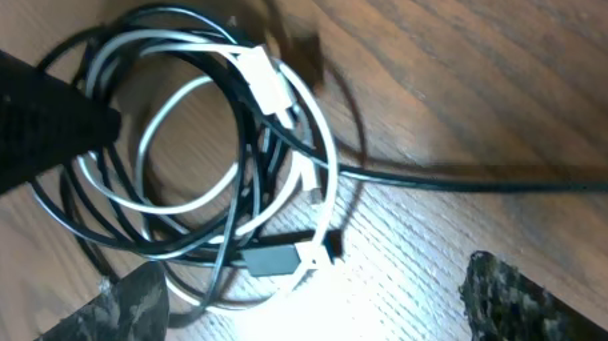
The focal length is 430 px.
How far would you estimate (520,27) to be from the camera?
0.143 m

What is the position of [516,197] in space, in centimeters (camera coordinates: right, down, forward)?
(7.2, 0.9, 14.6)

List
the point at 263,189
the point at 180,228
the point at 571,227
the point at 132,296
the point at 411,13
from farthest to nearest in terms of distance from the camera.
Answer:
the point at 180,228
the point at 263,189
the point at 411,13
the point at 571,227
the point at 132,296

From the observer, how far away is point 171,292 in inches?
8.67

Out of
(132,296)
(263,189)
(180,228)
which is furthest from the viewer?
(180,228)

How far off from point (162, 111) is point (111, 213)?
66 millimetres

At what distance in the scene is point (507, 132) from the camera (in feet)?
0.482

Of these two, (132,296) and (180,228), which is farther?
(180,228)

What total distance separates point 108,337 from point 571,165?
0.456 feet

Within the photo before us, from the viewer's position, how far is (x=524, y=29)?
14.3 centimetres

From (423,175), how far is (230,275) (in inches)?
3.95

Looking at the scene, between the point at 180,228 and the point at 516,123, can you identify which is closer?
the point at 516,123

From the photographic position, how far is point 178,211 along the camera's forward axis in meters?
0.207

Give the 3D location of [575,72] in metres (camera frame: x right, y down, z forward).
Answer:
(0.088, -0.032, 0.137)

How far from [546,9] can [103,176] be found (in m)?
0.212

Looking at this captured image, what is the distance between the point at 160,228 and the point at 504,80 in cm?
16.8

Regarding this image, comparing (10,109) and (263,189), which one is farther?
(263,189)

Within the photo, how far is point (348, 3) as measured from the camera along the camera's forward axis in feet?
0.561

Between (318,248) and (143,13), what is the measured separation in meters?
0.131

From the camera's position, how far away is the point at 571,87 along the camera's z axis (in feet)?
0.451

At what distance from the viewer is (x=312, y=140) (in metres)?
0.179

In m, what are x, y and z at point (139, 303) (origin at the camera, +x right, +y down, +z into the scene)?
(-0.030, 0.024, 0.079)

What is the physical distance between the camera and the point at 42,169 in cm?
16.9
